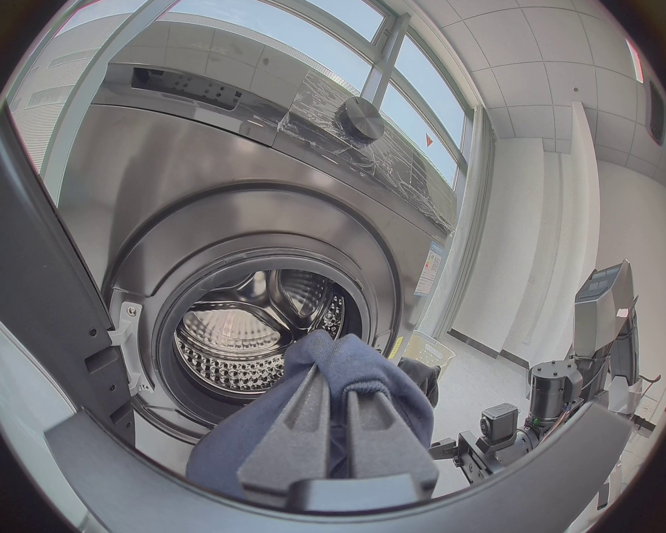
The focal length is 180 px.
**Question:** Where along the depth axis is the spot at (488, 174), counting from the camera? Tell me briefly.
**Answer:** About 5.2 feet from the camera.

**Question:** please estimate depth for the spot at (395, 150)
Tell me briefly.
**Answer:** Maybe 0.7 feet.

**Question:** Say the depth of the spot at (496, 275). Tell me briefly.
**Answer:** Somewhere near 5.5 feet.

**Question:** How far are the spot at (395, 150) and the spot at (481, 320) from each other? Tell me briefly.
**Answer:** Estimated: 7.8 feet.

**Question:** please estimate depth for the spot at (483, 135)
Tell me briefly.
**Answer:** About 4.5 feet from the camera.

